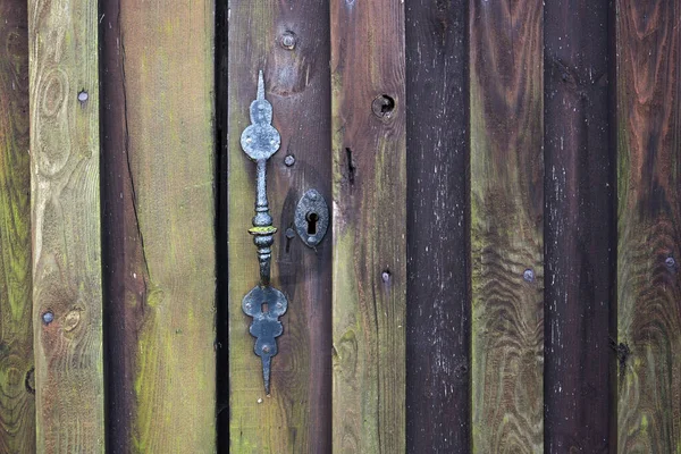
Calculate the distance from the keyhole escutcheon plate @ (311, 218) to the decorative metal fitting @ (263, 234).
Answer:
7.6 centimeters
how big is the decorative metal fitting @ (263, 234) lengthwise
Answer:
38.7 centimeters
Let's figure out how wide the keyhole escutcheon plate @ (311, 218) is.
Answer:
4.0 centimeters
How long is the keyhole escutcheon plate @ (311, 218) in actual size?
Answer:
6.8 centimeters
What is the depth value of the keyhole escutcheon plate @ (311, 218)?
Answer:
119.8 centimeters
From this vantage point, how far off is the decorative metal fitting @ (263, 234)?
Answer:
114.7 centimeters
